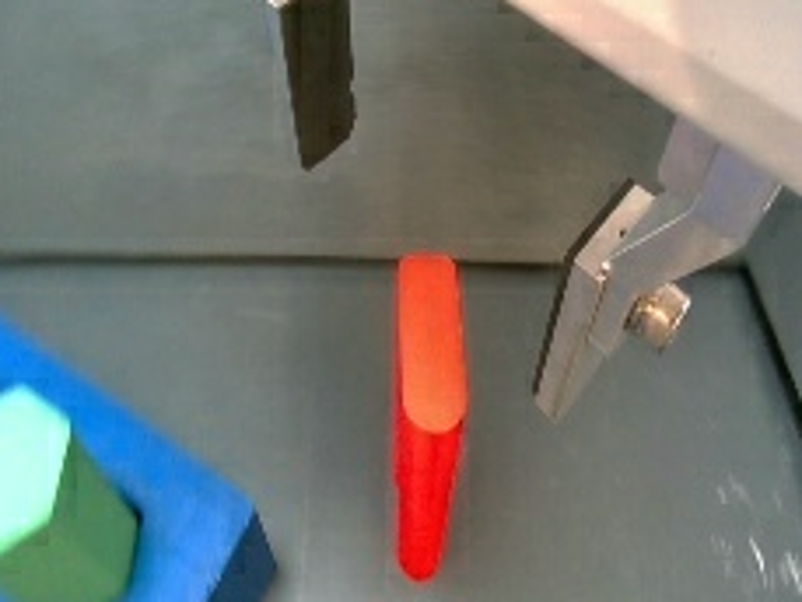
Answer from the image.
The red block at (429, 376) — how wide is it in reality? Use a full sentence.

The red block at (429, 376) is roughly 2.0 cm across.

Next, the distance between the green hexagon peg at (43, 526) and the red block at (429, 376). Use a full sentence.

From the green hexagon peg at (43, 526) to the red block at (429, 376) it is 11.2 cm.

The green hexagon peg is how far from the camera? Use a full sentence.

Looking through the camera, the green hexagon peg is about 14.7 cm away.

